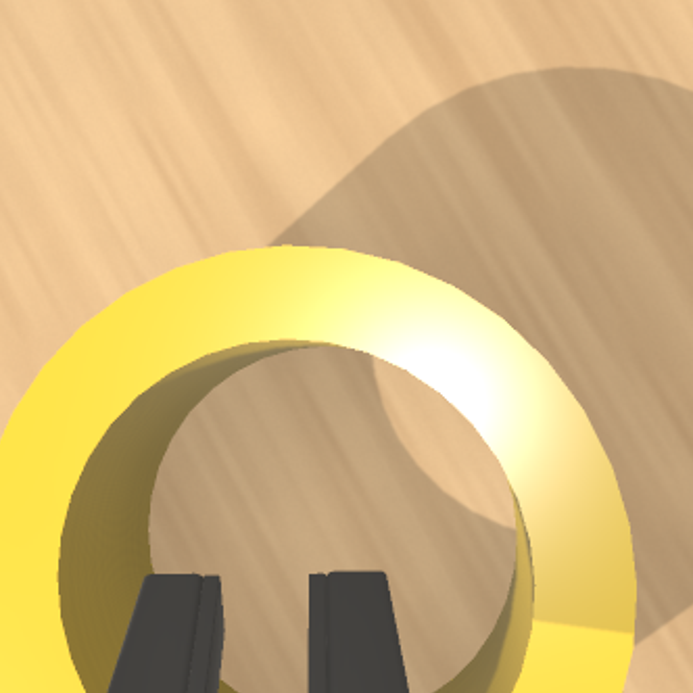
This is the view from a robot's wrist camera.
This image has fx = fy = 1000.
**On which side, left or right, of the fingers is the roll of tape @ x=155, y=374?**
Left.

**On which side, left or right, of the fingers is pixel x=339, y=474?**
Right.

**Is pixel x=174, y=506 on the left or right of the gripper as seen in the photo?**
Left.

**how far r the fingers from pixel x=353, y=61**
About 11.3cm.

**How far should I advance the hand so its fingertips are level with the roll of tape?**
About 2.4cm.

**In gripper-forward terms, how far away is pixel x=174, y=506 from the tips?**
About 5.2cm.

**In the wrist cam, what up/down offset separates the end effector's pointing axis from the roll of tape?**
Up by 2.6cm.

